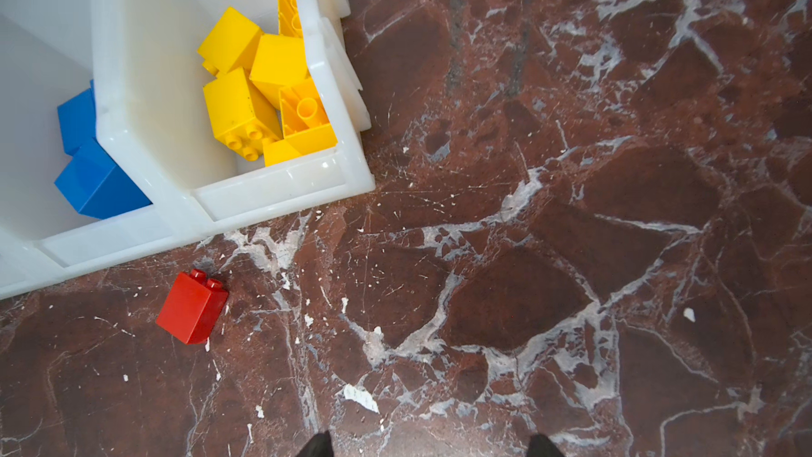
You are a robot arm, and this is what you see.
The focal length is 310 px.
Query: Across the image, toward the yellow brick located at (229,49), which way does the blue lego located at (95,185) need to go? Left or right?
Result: Right.
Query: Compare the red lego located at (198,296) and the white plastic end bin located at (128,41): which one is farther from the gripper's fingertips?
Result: The white plastic end bin.
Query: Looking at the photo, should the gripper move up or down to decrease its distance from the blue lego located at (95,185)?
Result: Up.
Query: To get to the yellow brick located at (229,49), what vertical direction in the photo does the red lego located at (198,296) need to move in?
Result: Up.
